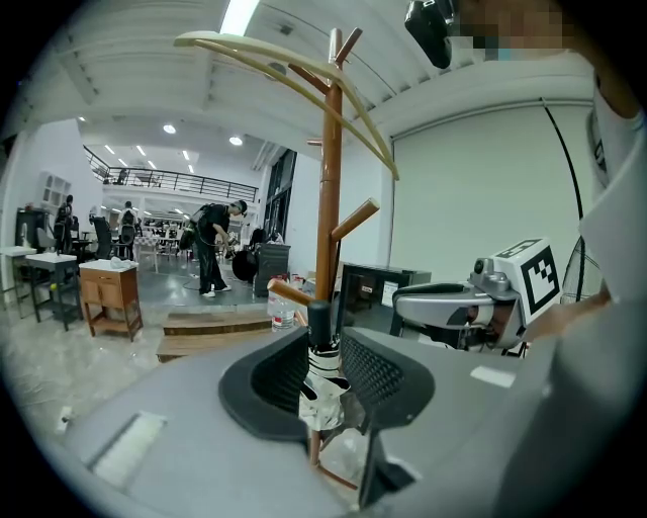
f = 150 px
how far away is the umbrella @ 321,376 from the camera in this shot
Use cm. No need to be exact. 19 centimetres
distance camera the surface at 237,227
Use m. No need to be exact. 5.28 metres
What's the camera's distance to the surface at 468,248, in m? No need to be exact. 0.99 metres
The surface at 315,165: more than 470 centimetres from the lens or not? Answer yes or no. no
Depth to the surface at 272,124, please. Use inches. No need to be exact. 67 inches
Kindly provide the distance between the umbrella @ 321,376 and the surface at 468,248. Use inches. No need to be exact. 57 inches
